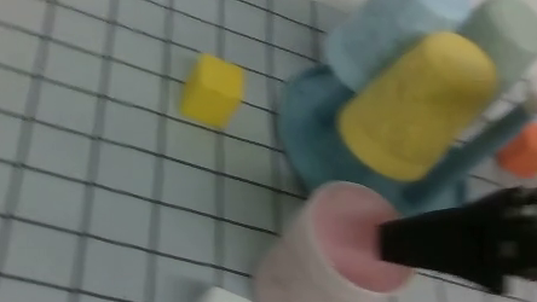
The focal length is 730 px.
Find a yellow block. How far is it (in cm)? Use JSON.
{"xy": [213, 91], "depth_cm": 59.6}
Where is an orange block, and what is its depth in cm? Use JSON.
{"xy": [530, 151], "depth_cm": 74.8}
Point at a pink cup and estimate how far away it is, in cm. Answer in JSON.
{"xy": [323, 272], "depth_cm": 46.0}
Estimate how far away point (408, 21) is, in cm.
56.1
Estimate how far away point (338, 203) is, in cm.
49.1
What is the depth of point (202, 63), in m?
0.608
